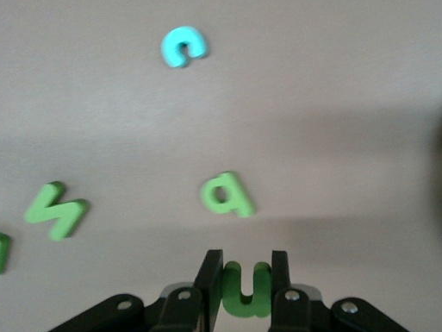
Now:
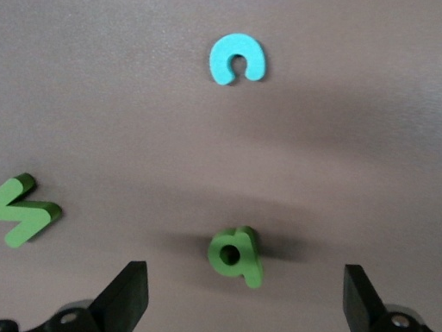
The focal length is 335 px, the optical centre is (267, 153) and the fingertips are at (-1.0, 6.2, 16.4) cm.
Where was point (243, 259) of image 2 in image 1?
[231, 194]
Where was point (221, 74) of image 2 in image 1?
[174, 59]
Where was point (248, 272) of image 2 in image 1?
[239, 205]
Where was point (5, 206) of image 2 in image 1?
[45, 208]
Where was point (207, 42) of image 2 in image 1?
[158, 38]
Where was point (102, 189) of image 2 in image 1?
[114, 176]
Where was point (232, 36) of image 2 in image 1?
[177, 30]
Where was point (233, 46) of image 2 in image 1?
[178, 37]
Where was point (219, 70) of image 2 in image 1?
[171, 56]
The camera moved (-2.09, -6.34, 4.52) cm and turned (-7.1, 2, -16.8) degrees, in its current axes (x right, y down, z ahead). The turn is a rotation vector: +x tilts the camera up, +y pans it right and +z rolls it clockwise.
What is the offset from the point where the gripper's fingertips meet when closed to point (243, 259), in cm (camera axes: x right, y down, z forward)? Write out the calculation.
In image 1: (231, 194)
Lens distortion: small
Corrected for the turn = (231, 194) rotated by (7.1, -2, 16.8) degrees = (215, 139)
Shift in y = 139 - 259 = -120 px
Pixels from centre = 139 - 153 = -14 px
Depth = (focal length × move down - pixels from centre × move ahead) / shift = (335 × (-6.34) - (-14) × 4.52) / (-120) = (-2123.9 - (-63.28)) / (-120) = -2060.62 / (-120) = 17.2 cm
Right of the camera = (x - centre x) × depth / focal length = (243 - 267) × 17.2 / 335 = -1.2 cm
Down from the camera = (y - centre y) × depth / focal length = (259 - 153) × 17.2 / 335 = 5.4 cm
Offset = (right, down, depth) - fingertips = (-1.2, 5.4, 17.2) - (-1.0, 6.2, 16.4) = (-0.2, -0.8, 0.8) cm
Would the fingertips close on that exact spot? maybe
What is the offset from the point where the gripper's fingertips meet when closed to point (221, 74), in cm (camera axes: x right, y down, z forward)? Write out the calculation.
In image 1: (174, 59)
Lens distortion: small
Corrected for the turn = (174, 59) rotated by (7.1, -2, 16.8) degrees = (196, -15)
Shift in y = -15 - 74 = -89 px
Pixels from centre = -15 - 153 = -168 px
Depth = (focal length × move down - pixels from centre × move ahead) / shift = (335 × (-6.34) - (-168) × 4.52) / (-89) = (-2123.9 - (-759.36)) / (-89) = -1364.54 / (-89) = 15.3 cm
Right of the camera = (x - centre x) × depth / focal length = (221 - 267) × 15.3 / 335 = -2.1 cm
Down from the camera = (y - centre y) × depth / focal length = (74 - 153) × 15.3 / 335 = -3.6 cm
Offset = (right, down, depth) - fingertips = (-2.1, -3.6, 15.3) - (-1.0, 6.2, 16.4) = (-1.1, -9.8, -1.1) cm
Would the fingertips close on that exact spot? no
